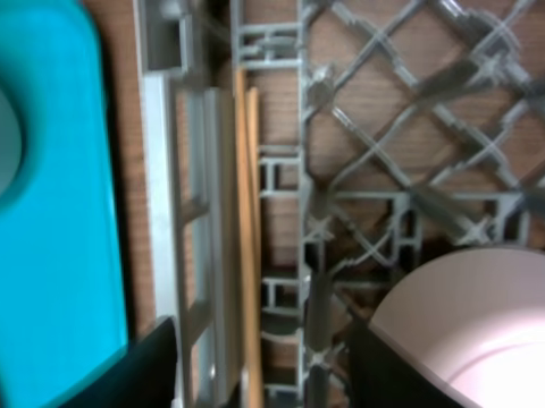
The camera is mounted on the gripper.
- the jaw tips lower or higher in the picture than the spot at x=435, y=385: Higher.
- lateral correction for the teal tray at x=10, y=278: Left.
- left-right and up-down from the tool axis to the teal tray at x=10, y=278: Left 18.7 cm, then down 9.2 cm.
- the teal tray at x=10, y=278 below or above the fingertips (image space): Above.
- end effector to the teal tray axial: 15.0 cm.
